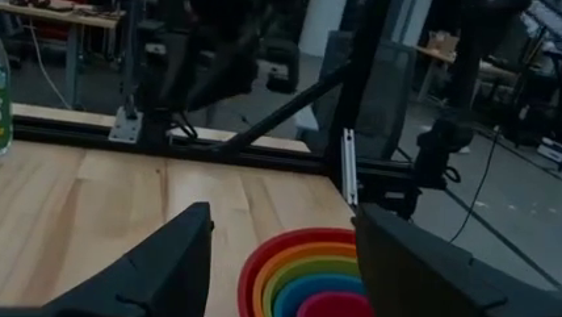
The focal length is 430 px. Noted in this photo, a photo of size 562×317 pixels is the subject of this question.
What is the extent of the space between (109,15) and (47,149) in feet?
7.982

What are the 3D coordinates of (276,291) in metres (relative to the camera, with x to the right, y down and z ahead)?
(-0.005, 0.122, 0.394)

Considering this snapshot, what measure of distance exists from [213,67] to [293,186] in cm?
43.2

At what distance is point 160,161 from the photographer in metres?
0.775

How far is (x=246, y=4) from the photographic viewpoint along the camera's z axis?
41.0 centimetres

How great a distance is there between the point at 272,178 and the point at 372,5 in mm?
362

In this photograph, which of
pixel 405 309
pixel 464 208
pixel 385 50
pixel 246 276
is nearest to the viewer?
pixel 405 309

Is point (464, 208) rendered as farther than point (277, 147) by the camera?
Yes

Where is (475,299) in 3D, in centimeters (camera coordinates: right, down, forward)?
(2.8, 2.0, 6.4)

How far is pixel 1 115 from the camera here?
631 millimetres

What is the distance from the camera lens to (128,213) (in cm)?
59.4

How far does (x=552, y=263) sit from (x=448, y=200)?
0.765m

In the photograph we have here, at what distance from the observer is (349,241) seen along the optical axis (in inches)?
18.48

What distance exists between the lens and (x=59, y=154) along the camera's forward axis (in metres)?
0.706

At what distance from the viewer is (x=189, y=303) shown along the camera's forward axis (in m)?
0.078

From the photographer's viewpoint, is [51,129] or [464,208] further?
[464,208]

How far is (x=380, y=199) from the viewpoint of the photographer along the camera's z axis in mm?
930

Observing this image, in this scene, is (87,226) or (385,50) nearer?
(87,226)

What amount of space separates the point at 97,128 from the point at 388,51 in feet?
5.266

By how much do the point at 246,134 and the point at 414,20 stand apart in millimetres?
4988

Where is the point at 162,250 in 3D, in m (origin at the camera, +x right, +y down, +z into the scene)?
(-0.021, 0.016, 0.075)

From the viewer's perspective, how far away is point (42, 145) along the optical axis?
28.36 inches

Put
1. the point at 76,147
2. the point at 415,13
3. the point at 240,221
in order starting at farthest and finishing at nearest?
the point at 415,13, the point at 76,147, the point at 240,221
